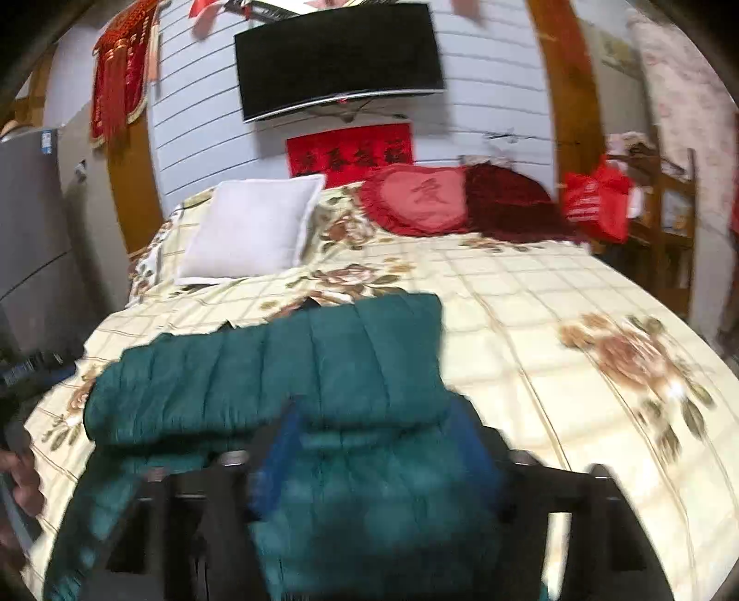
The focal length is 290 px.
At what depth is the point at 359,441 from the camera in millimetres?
213

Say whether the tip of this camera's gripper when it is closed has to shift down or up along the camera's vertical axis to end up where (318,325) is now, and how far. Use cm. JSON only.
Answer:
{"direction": "up", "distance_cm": 4.0}

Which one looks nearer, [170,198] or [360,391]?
[360,391]

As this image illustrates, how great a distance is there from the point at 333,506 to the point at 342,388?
0.090m

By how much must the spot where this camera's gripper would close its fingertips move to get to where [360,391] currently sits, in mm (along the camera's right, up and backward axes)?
(-10, -11, -83)

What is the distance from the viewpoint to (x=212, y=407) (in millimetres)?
200

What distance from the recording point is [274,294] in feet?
1.835

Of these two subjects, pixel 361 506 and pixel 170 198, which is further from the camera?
pixel 170 198

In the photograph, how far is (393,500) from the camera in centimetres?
17.1

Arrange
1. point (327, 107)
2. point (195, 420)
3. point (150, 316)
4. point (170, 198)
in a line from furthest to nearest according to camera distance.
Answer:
point (170, 198), point (327, 107), point (150, 316), point (195, 420)

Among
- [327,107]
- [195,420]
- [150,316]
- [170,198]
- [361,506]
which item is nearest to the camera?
[361,506]

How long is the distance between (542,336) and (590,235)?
833mm

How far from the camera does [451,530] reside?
14.3 cm

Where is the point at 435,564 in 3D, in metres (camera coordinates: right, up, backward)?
(0.039, -0.142, -0.126)

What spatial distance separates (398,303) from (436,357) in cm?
8.2

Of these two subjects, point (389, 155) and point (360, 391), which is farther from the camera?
point (389, 155)

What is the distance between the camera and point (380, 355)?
24.4 cm

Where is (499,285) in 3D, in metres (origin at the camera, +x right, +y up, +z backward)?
(0.226, 0.076, -0.465)

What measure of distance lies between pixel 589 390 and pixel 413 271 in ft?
1.324

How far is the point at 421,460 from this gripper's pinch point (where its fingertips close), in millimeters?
101

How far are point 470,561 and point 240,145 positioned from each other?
1.287 m

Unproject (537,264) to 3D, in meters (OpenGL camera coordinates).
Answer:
(0.362, 0.141, -0.539)

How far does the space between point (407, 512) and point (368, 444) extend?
0.216 feet

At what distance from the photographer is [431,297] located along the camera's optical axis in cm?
32.4

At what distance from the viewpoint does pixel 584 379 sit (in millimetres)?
250

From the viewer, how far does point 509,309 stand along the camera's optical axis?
1.286ft

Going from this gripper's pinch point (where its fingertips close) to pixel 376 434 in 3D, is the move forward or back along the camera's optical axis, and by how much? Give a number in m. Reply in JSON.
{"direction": "forward", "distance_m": 0.083}
